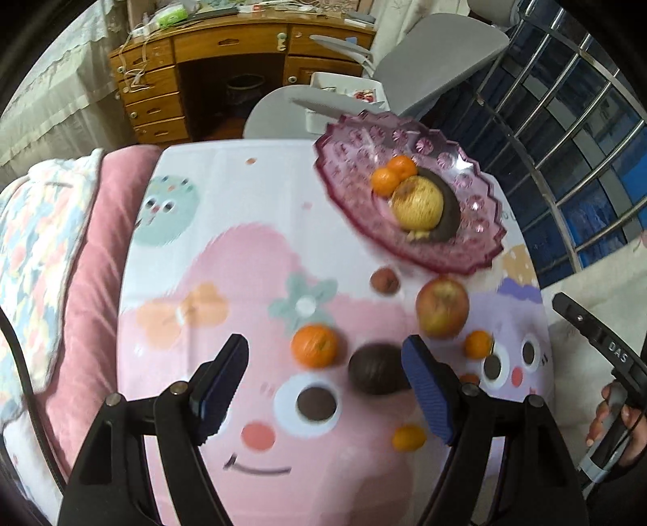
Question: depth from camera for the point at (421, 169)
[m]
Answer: 0.331

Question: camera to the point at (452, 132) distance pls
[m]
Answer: 0.710

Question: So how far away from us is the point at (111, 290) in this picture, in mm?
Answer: 369

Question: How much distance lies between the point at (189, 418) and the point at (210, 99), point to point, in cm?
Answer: 165.7

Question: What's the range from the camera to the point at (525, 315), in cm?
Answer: 30.9

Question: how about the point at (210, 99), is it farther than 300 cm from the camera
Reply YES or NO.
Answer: NO.

